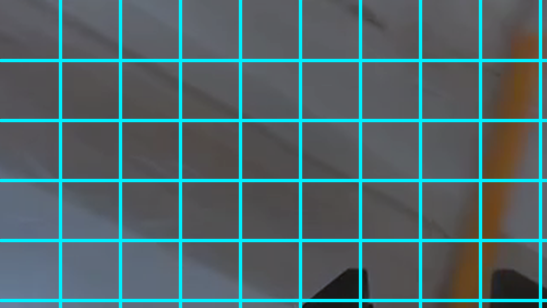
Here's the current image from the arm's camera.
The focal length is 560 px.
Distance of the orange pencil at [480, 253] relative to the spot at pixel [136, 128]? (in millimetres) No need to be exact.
83 mm

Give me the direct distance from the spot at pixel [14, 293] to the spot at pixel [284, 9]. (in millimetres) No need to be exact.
88 mm

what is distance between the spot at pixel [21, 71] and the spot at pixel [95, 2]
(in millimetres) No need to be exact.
20 mm

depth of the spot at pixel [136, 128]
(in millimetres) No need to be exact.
121 mm

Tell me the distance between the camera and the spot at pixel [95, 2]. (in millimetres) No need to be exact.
113 mm

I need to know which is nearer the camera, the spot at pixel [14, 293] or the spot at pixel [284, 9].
The spot at pixel [284, 9]

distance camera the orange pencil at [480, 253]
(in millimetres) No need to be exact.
129 mm

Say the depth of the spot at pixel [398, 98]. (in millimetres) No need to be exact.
117 mm

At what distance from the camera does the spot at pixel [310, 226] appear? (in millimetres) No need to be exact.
128 mm

